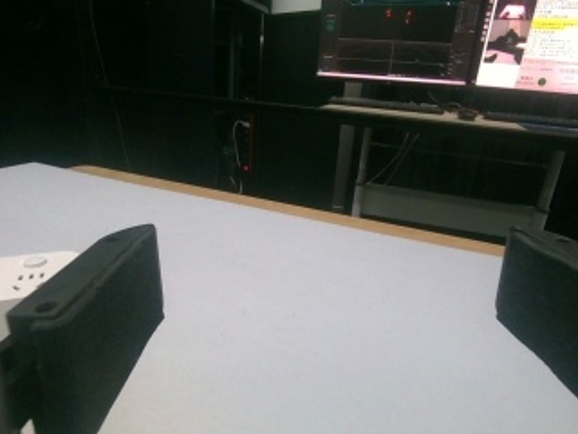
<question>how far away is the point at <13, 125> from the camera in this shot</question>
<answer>approx. 126.9 cm</answer>
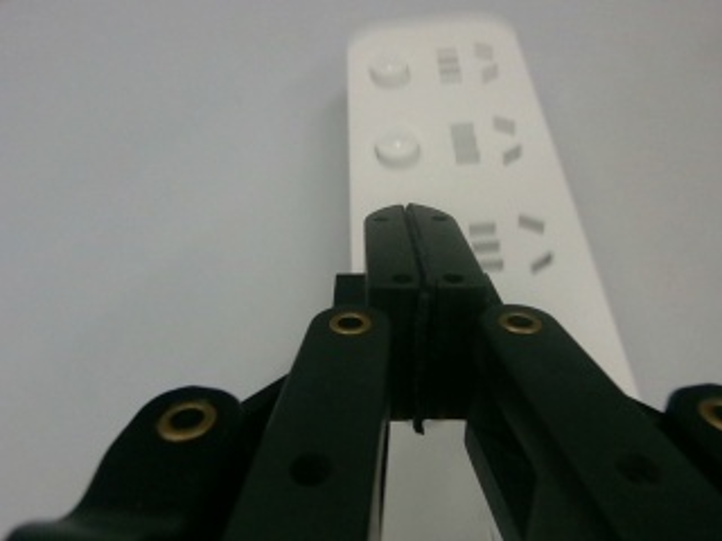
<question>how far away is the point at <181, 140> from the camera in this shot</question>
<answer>approx. 23.6 cm</answer>
